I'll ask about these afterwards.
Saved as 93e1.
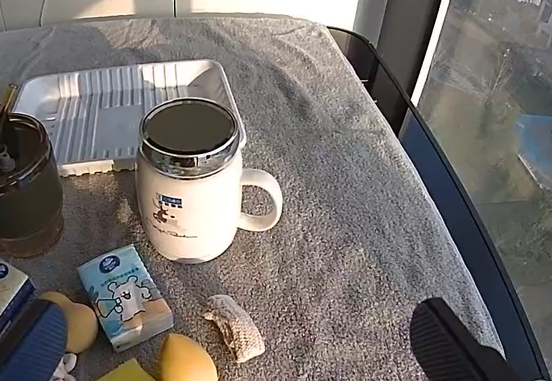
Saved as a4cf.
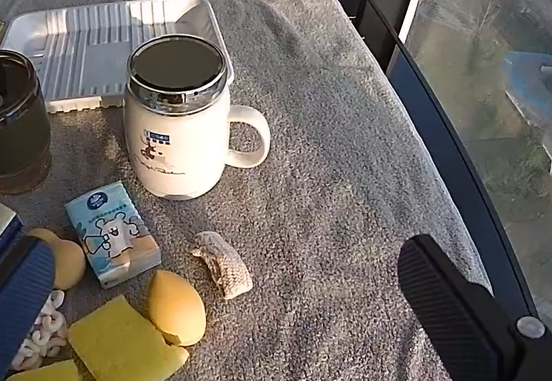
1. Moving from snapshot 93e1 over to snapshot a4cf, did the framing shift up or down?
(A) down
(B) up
A
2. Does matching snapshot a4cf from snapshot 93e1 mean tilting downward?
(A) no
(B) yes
B
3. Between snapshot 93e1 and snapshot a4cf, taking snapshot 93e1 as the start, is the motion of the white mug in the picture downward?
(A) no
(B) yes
A
